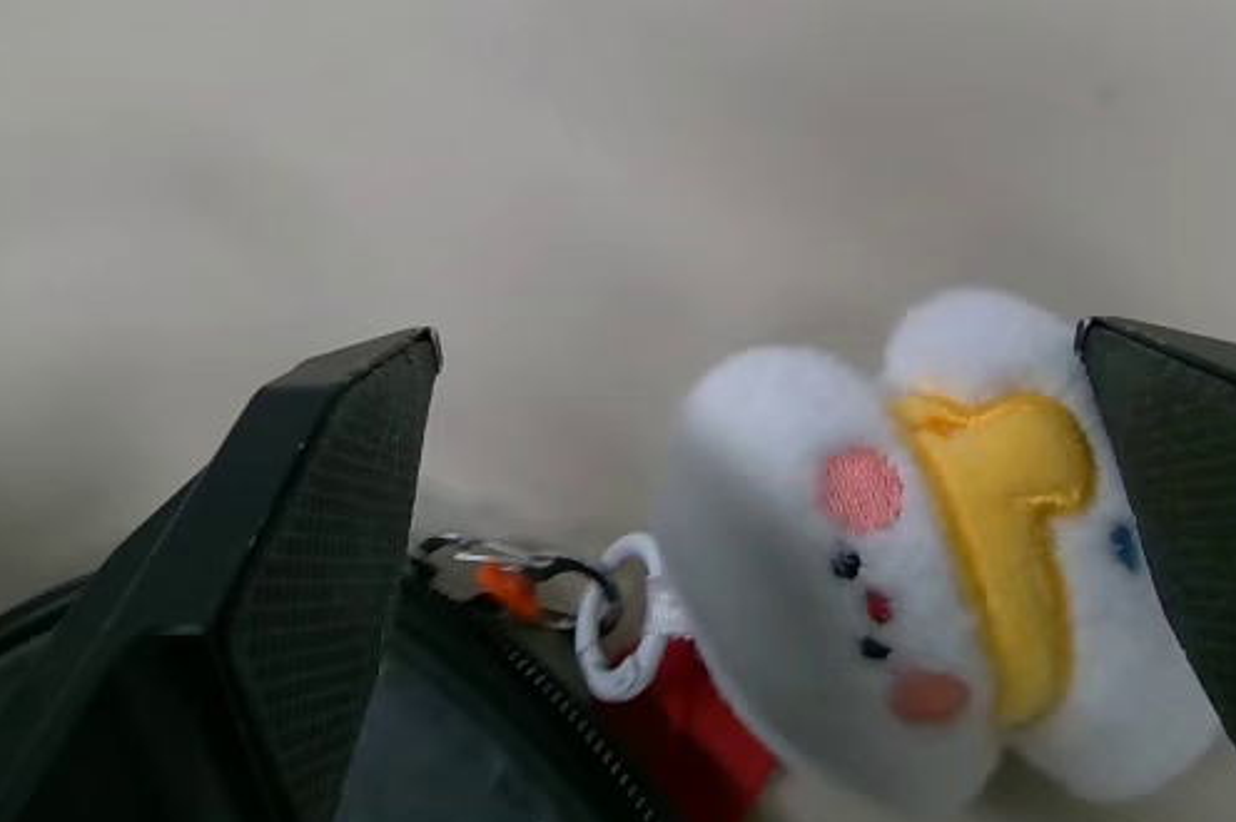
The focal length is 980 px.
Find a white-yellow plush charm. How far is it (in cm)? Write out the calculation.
Location: (933, 551)
Endpoints: (838, 359), (989, 776)
Apparent size = sqrt((989 - 838)^2 + (776 - 359)^2) = 443 px
True size ≈ 5.0 cm
Depth = focal length * true size / apparent size = 980 * 5.0 / 443 = 11.1 cm
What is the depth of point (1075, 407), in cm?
11.3
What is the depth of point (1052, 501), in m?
0.110
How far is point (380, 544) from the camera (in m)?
0.083
